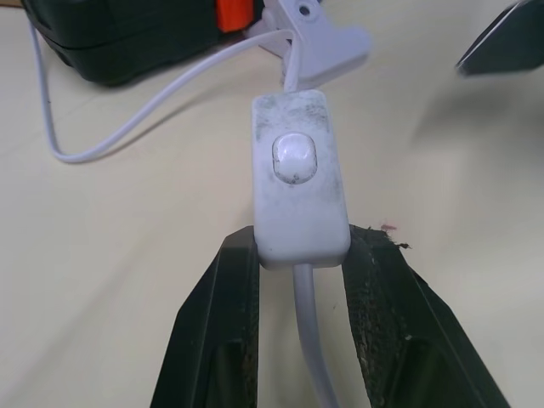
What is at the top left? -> A dark green and orange case-like object
If I'm looking through this camera, how far away is the small white switch located at (297, 178)? Round it. Write numbers in words. -> three inches
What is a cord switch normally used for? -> It is used to turn an electrical device, such as a lamp, on or off.
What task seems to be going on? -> The gripper is holding an inline cord switch, perhaps to move or press it.
